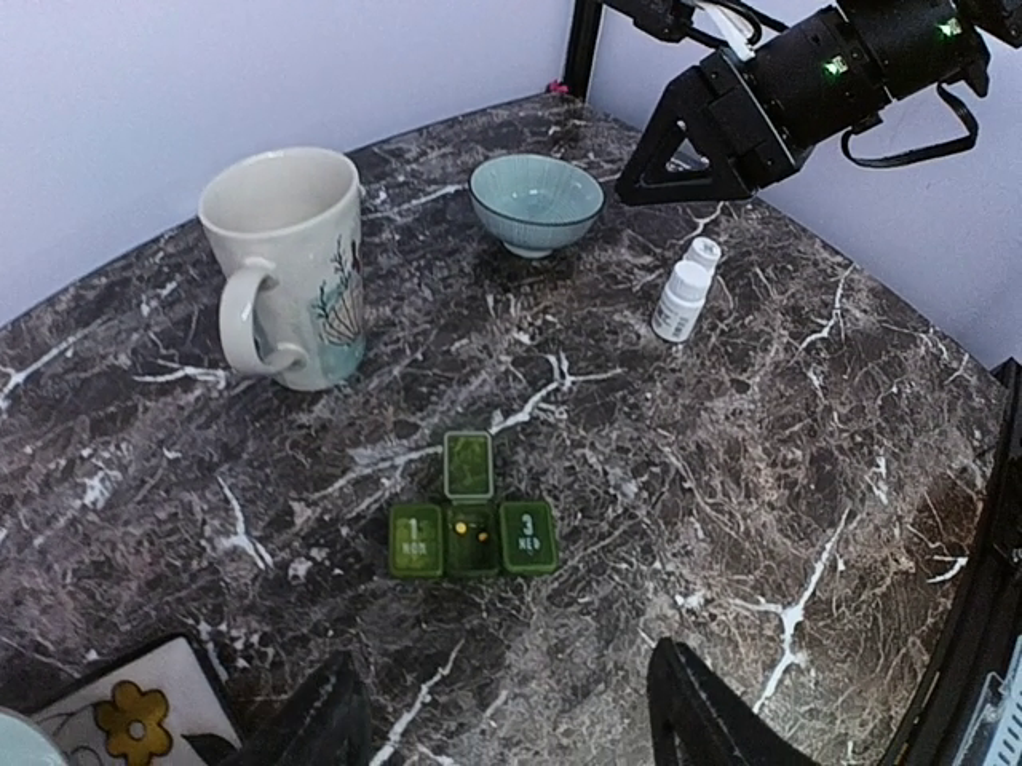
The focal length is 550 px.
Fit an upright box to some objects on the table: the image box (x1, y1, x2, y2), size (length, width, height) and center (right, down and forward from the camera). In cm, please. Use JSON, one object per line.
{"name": "green square tile", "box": [444, 431, 493, 504], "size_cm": [3.8, 2.7, 2.9], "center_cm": [-2.5, 5.3, 31.1]}

